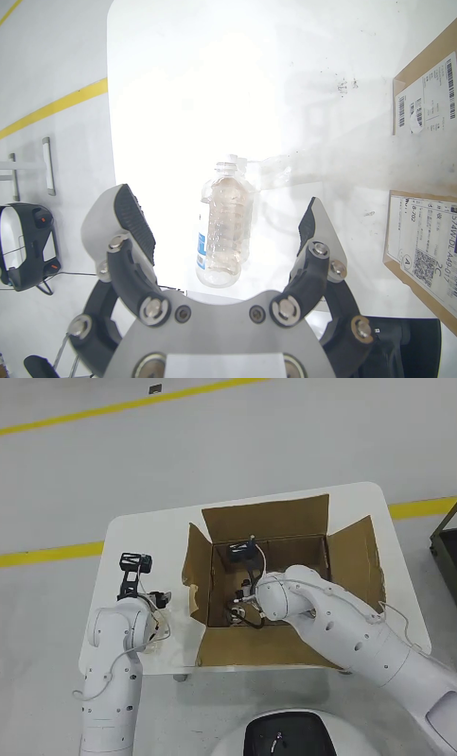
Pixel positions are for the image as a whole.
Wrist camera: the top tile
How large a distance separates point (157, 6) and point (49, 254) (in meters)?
1.924

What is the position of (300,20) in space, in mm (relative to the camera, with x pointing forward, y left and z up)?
(230, -99, 233)

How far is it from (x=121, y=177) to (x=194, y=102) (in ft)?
0.665

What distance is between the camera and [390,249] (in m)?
0.208

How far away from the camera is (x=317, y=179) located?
242 millimetres

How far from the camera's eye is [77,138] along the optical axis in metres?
1.211

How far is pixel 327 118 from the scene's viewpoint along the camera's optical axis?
0.233m

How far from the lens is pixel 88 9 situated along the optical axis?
1.098m

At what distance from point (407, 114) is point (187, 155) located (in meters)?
0.287

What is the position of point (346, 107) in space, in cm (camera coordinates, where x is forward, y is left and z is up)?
(22.6, -15.4, 10.6)

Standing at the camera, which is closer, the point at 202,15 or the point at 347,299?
the point at 347,299

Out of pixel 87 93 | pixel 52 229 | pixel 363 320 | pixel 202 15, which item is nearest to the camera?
pixel 363 320

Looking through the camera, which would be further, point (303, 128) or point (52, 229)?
point (52, 229)

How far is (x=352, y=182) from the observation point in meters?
0.230

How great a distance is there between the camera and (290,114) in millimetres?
245

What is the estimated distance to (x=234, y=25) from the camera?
25.5cm

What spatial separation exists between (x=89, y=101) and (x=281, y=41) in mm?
1459
